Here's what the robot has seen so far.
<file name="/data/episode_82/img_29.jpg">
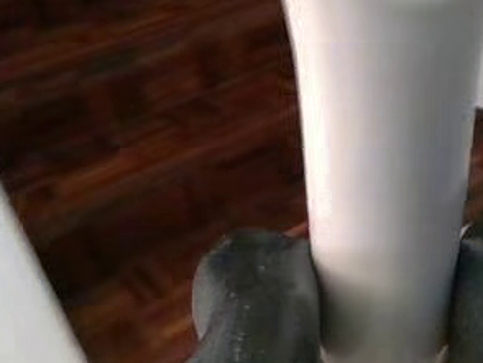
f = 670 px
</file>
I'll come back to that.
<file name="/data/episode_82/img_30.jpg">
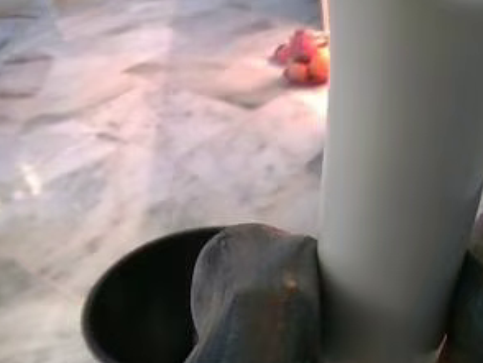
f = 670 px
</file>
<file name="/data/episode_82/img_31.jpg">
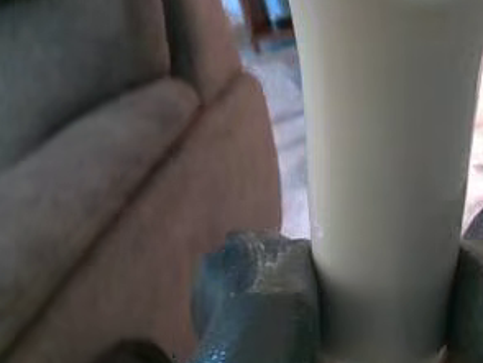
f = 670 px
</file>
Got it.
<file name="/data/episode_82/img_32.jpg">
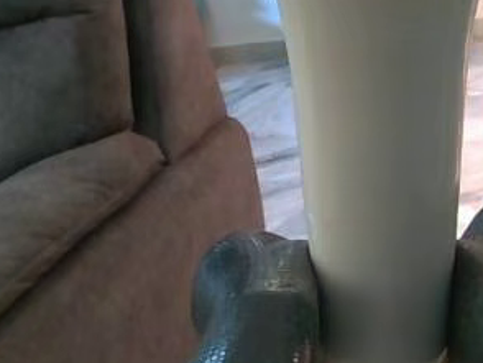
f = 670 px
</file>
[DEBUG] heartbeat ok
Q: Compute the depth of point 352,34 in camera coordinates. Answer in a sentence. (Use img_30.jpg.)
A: Measured from the camera, point 352,34 is 2.7 inches away.
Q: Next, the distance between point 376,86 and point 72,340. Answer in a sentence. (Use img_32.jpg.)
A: The estimated distance from point 72,340 to point 376,86 is 33.6 inches.
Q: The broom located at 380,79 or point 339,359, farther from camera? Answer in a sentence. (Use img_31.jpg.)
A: Of the broom located at 380,79 and point 339,359, the one farther from the camera is point 339,359.
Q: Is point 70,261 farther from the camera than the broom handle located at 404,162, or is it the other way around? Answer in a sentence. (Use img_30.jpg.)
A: Between point 70,261 and the broom handle located at 404,162, the greater distance from the camera belongs to point 70,261.
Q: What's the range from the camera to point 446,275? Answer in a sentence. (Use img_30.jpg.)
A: The distance between the lens and point 446,275 is 3.3 inches.
